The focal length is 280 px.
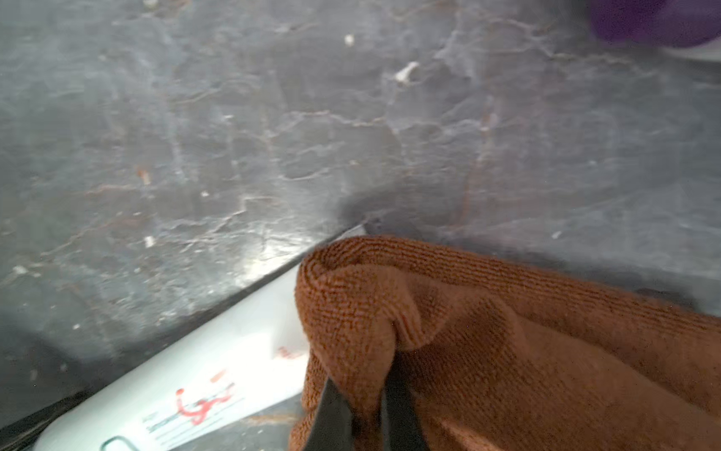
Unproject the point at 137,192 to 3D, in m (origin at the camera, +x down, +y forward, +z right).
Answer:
(-0.012, 0.109, -0.085)

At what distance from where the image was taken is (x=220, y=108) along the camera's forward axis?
0.097 m

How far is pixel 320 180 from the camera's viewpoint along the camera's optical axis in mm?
101

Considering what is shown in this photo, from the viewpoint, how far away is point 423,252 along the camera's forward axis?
0.101 m

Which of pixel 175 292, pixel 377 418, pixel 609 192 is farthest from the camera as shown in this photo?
pixel 175 292

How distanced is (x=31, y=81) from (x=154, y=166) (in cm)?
5.0

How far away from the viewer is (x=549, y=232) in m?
0.099

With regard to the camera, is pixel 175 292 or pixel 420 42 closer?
pixel 420 42

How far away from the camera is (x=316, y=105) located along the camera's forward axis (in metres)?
0.094

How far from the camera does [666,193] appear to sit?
92mm

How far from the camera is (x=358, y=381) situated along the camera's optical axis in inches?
2.86

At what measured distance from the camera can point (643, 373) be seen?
98 millimetres

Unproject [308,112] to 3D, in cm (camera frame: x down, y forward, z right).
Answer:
(-3.6, 9.5, -1.7)

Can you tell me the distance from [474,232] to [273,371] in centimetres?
8.9

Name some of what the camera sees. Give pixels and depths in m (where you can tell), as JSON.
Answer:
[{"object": "tube", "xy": [172, 401], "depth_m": 0.112}, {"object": "cloth", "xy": [533, 363]}]

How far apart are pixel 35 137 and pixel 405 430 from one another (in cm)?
15.7

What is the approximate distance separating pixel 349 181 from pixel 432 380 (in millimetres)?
65

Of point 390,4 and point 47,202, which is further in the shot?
point 47,202
